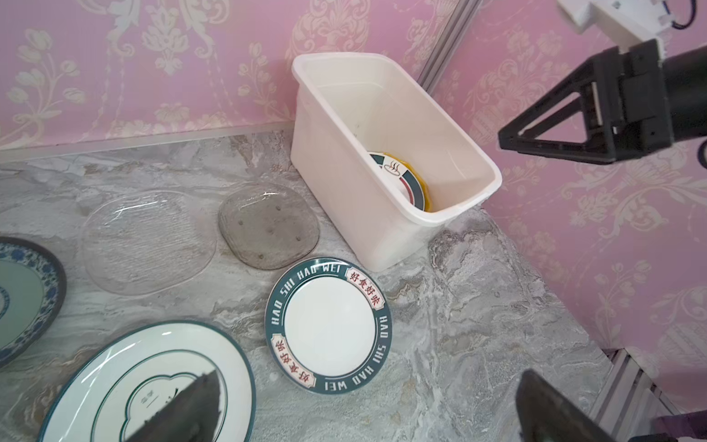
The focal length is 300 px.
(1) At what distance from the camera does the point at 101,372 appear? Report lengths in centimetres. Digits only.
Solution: 32.7
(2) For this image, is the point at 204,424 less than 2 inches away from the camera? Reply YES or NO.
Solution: NO
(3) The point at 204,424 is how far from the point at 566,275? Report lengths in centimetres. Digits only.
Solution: 78.7
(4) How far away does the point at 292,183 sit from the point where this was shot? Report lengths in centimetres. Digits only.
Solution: 56.8
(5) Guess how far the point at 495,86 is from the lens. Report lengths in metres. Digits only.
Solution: 0.691
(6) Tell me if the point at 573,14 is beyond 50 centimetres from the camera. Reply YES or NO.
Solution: NO
